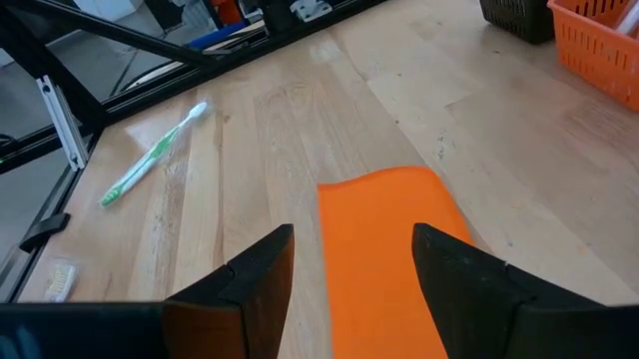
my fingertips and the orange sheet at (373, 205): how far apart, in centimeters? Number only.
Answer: 14.6
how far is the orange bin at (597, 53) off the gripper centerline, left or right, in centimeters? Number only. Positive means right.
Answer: +19.3
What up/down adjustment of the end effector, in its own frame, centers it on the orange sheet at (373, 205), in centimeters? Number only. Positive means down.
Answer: +5.1
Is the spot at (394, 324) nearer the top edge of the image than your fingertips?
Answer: no
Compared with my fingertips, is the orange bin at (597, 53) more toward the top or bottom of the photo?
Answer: top
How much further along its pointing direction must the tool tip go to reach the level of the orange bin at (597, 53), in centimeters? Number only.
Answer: 15.9
